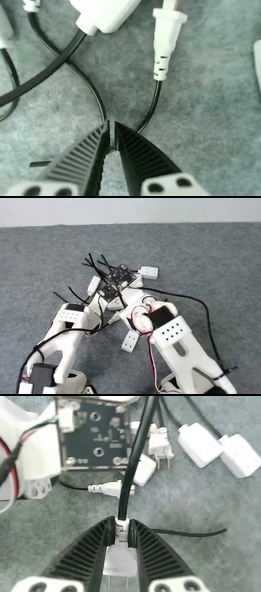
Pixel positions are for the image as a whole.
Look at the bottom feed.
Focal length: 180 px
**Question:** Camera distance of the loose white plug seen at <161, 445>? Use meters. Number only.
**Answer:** 0.207

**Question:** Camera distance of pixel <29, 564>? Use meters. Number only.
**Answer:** 0.207

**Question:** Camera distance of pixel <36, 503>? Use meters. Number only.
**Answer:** 0.214

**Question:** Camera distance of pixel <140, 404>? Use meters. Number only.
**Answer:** 0.238

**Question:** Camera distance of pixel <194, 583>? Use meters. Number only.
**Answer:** 0.075

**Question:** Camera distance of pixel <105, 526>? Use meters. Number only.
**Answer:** 0.117

